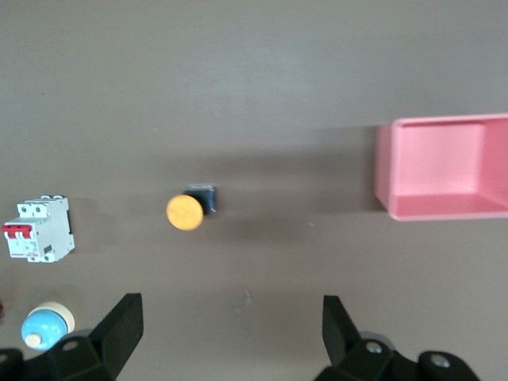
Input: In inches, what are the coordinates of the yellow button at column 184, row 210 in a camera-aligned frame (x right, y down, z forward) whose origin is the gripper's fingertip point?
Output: (-2.6, -1.6, 6.5)
